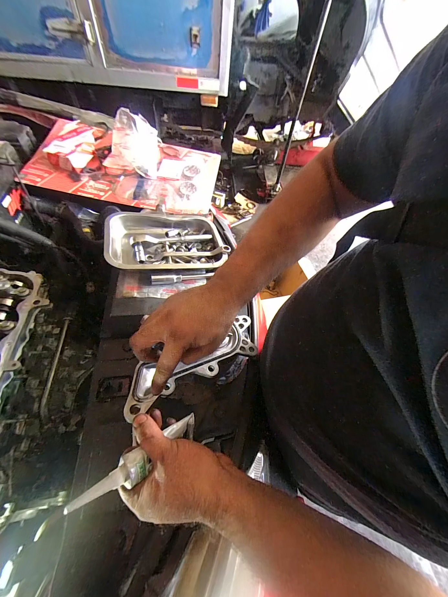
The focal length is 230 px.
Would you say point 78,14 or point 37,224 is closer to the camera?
point 37,224

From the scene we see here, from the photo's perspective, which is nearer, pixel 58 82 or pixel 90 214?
pixel 90 214

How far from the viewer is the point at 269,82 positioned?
2099mm

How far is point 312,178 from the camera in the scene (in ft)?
0.95

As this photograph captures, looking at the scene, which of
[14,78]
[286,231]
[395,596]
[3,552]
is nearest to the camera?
[395,596]

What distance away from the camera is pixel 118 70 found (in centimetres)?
161.2

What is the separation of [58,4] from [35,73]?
45.2 cm

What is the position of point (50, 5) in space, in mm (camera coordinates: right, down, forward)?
(-1050, -1771, 1388)

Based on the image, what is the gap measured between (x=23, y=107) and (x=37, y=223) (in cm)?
40.9

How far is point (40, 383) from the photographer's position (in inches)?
23.05

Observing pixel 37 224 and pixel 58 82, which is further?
pixel 58 82

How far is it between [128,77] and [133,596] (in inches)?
97.12

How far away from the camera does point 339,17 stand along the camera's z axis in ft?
5.80

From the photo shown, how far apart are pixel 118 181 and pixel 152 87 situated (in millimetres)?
1677

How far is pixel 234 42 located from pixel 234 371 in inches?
94.86

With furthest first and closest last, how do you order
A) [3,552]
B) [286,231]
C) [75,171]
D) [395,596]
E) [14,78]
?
[14,78]
[75,171]
[3,552]
[286,231]
[395,596]

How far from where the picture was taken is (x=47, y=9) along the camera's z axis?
1412mm

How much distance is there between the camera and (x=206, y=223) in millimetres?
607

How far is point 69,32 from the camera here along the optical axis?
59.56 inches

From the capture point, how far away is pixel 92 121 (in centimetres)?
79.2

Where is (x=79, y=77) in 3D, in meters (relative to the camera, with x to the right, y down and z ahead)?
(-1.081, -1.648, 1.711)

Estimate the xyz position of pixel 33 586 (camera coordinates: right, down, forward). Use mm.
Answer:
(-254, 383, 305)

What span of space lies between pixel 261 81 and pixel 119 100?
4.272 ft
